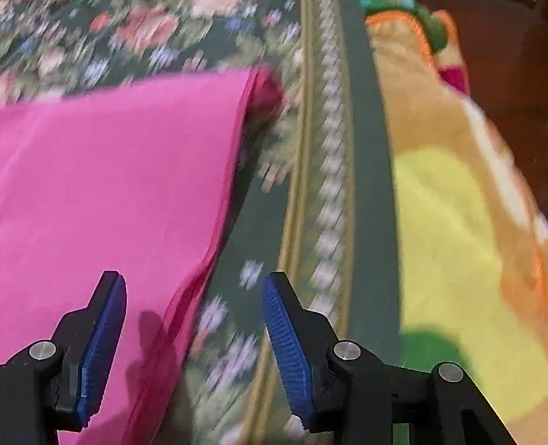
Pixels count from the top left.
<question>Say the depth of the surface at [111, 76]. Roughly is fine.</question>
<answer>28 cm.</answer>
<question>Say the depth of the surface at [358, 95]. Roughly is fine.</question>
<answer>26 cm.</answer>
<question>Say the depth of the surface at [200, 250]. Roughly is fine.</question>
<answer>17 cm.</answer>
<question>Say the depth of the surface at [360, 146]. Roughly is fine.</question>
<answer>23 cm.</answer>
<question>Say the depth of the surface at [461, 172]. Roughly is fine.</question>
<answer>23 cm.</answer>
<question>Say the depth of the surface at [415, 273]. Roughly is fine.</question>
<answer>18 cm.</answer>
